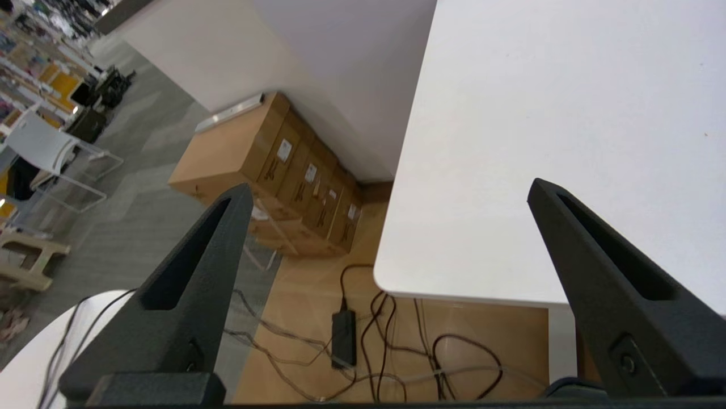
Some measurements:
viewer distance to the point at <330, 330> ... 1.3 metres
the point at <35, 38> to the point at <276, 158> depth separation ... 2.4 metres
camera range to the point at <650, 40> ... 0.4 metres
